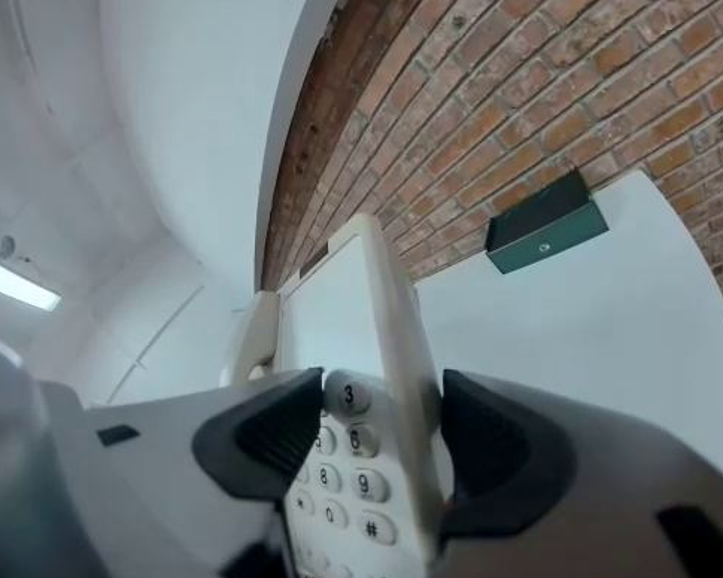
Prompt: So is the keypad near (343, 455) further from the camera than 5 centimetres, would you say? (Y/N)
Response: Y

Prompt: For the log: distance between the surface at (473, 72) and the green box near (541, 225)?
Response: 33.4 centimetres

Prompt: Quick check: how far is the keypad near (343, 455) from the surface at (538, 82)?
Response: 58.5 centimetres

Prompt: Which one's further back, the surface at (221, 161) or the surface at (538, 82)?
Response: the surface at (221, 161)

